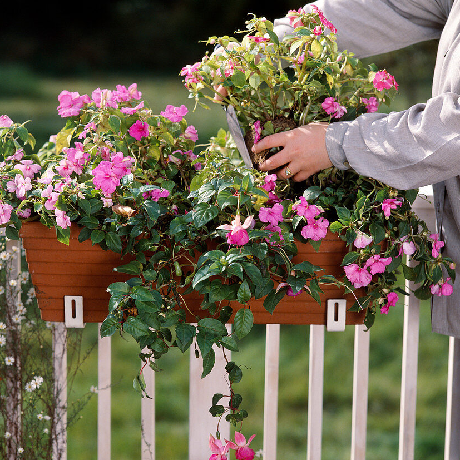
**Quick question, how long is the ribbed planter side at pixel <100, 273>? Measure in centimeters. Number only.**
57

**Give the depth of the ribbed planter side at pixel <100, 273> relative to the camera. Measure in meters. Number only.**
1.83

